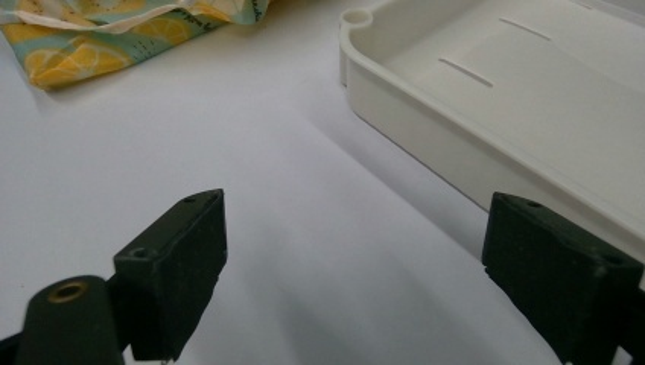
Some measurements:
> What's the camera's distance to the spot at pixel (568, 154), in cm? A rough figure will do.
approx. 16 cm
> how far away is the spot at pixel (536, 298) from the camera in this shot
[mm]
approx. 73 mm
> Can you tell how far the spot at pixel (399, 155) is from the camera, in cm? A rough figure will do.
approx. 16 cm
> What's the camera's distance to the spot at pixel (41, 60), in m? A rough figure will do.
approx. 0.17 m
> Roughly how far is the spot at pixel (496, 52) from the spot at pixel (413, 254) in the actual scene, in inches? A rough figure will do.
approx. 6 in
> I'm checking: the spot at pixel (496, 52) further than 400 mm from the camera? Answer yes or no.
no
